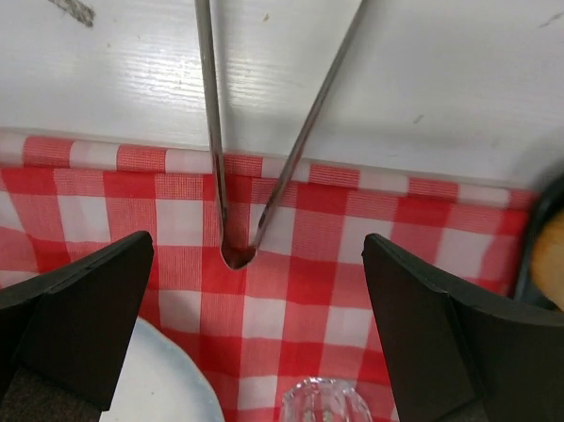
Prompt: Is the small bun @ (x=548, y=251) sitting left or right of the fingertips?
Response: right

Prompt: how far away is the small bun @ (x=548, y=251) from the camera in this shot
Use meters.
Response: 0.193 meters

